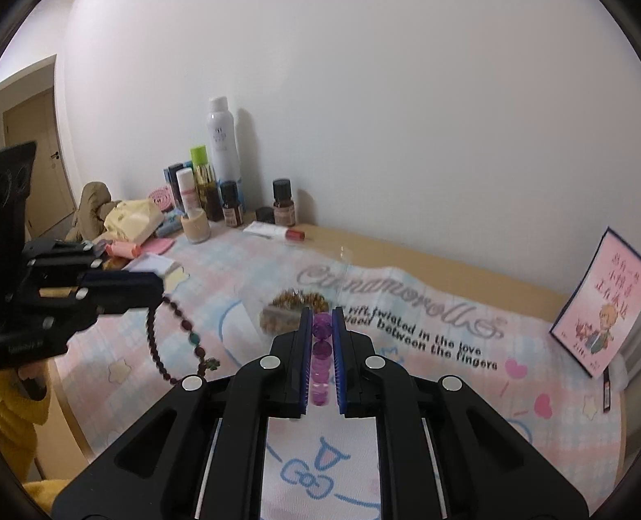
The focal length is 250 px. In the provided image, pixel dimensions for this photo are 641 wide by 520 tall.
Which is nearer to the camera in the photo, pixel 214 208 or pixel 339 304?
pixel 339 304

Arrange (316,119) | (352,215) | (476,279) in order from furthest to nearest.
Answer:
(352,215) → (316,119) → (476,279)

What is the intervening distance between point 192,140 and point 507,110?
614mm

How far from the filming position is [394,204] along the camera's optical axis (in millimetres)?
374

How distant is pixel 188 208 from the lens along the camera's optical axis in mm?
451

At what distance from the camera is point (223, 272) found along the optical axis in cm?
33.9

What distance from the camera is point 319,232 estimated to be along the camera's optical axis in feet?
1.412

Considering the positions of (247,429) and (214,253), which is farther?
(214,253)

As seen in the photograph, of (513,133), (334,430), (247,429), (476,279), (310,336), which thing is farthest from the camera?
(476,279)

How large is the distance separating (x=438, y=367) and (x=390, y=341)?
0.192 feet

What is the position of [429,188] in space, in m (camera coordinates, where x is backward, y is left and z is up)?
(-0.333, -0.160, 0.104)

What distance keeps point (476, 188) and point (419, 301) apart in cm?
18.4

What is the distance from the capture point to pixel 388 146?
32.9 cm

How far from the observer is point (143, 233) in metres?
0.386

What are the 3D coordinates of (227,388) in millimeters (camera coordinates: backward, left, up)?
(-71, 31, -43)

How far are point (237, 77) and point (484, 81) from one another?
0.411 meters

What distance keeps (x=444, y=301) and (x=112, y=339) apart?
0.429 meters

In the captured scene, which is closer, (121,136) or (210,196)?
(210,196)

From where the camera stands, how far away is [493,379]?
7.54 inches

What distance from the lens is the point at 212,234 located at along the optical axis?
1.390 feet

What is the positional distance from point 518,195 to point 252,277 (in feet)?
1.297

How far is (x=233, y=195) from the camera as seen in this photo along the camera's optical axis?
42.5cm

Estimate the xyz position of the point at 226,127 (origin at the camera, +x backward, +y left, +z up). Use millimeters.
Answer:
(-377, 167, 235)
